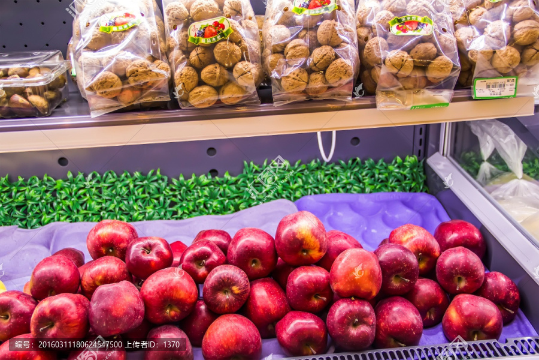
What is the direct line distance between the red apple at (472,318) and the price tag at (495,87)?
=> 0.315 meters.
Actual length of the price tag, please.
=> 0.058 meters.
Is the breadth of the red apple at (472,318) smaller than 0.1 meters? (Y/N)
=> Y.
